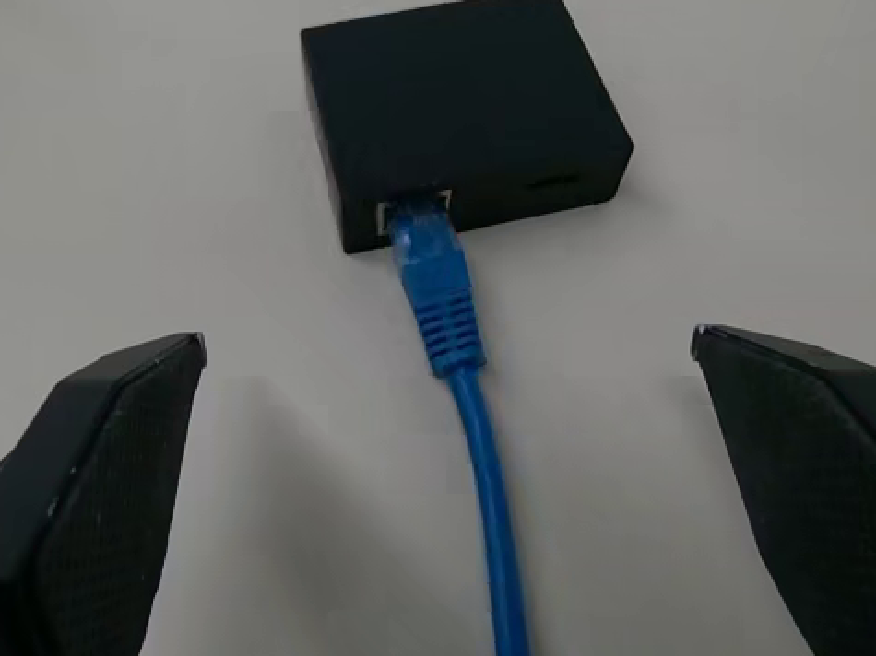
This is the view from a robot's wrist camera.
gripper aperture needed for the small black box @ (x=500, y=74)? A rough figure will do.
Answer: 2 inches
